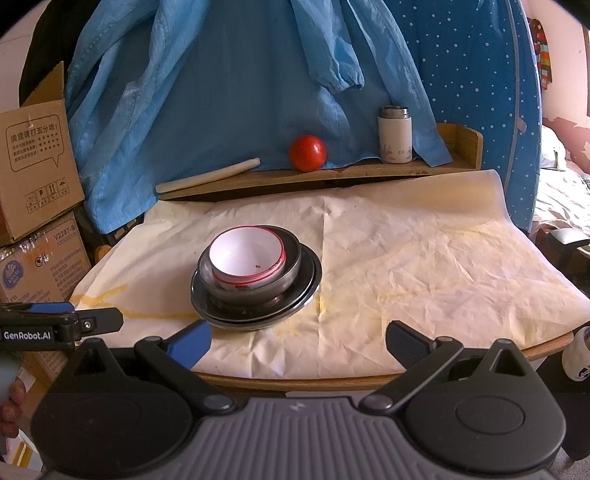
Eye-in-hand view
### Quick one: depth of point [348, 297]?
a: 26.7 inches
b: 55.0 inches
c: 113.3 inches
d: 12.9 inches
d

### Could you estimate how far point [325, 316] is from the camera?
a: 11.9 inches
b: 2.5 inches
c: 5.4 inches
a

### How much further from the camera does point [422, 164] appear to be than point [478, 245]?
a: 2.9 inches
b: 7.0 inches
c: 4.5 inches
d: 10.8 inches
c

